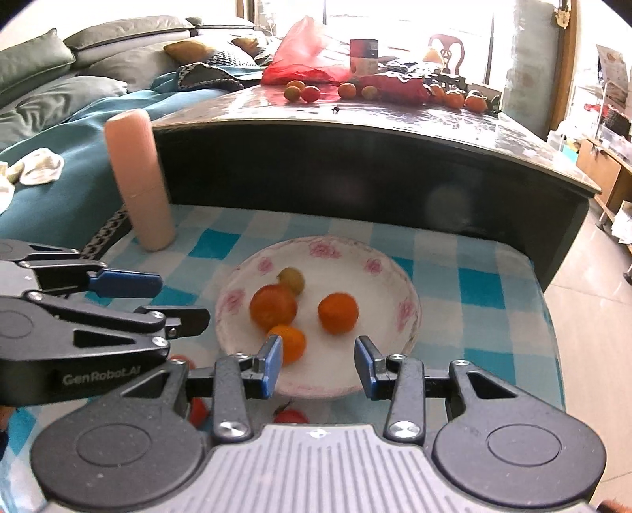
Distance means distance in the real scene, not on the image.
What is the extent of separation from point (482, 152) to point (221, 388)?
0.31 m

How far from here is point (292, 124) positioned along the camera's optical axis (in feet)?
0.96

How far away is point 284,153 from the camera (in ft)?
1.07

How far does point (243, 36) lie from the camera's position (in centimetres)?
132.7

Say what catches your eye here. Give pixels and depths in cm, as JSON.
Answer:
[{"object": "red bag", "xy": [306, 59], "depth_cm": 57.9}, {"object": "tall peach cylinder", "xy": [140, 182], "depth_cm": 28.1}, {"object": "small green-yellow fruit", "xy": [291, 279], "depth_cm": 27.3}, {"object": "large orange-red fruit", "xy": [273, 307], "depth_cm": 23.6}, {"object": "white floral plate", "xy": [407, 288], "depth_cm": 25.8}]

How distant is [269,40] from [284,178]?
67.65 inches

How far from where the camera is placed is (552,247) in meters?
0.30

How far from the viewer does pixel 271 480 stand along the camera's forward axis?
0.04m

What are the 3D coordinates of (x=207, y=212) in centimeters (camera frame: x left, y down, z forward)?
(16.2, -9.1, 40.9)

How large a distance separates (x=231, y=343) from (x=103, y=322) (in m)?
0.13

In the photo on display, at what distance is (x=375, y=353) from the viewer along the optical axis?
0.365ft

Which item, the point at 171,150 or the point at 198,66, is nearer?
the point at 171,150

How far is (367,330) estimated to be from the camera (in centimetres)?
25.3

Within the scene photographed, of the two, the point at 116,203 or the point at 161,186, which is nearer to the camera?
the point at 161,186

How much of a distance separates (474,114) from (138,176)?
561 millimetres

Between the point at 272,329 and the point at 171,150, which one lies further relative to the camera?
the point at 171,150

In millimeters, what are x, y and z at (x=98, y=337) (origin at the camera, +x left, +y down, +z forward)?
(89, 26, 94)

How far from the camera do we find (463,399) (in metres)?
0.06
